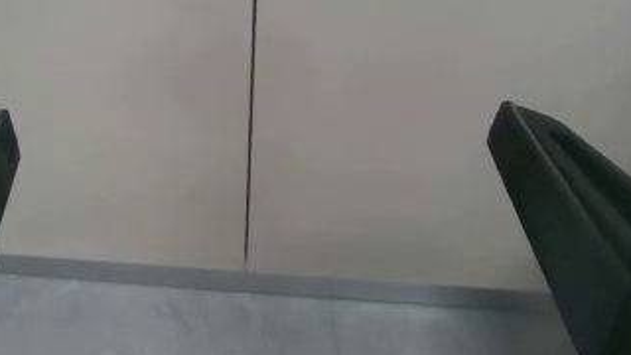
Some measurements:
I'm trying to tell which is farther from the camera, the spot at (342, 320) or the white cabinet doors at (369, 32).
spot at (342, 320)
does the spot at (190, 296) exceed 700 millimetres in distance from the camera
Yes.
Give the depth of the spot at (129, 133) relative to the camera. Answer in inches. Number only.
25.3
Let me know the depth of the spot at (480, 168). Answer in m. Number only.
0.691
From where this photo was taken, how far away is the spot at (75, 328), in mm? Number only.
869
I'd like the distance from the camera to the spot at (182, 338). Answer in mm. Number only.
877
